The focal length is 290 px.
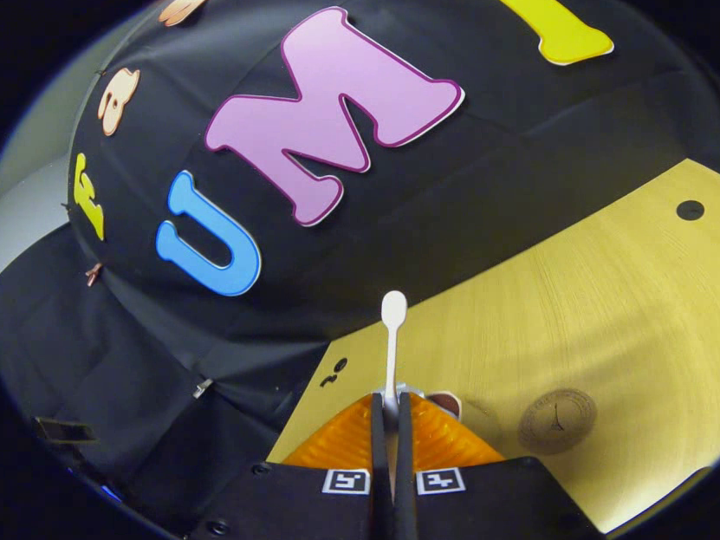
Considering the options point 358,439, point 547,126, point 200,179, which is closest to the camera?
point 358,439

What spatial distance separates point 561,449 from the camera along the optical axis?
0.164m

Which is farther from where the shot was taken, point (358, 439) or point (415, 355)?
point (415, 355)

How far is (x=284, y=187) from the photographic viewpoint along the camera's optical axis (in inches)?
18.09

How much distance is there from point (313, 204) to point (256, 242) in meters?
0.173

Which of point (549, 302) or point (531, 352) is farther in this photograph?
point (549, 302)

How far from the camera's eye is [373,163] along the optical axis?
407 millimetres

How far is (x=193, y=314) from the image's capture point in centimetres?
82.5

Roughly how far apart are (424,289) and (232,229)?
17.25 inches

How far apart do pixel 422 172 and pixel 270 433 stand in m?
1.344

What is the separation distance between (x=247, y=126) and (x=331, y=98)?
0.497ft

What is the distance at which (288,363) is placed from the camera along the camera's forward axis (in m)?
0.929

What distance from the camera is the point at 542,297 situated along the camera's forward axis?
0.359 m

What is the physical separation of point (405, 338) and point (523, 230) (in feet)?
1.159

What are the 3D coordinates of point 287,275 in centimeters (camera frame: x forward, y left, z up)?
(62.4, 16.6, -1.3)

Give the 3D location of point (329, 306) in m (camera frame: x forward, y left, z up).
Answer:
(0.692, 0.076, -0.103)

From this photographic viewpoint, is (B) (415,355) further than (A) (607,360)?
Yes

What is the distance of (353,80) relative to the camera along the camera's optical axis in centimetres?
31.3

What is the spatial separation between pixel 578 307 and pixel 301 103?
1.698ft

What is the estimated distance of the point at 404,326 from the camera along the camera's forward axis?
2.085ft

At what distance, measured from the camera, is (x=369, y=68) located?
0.297m

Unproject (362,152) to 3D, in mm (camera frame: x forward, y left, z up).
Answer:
(396, -1, 205)

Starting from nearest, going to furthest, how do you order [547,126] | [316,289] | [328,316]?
[547,126] → [316,289] → [328,316]
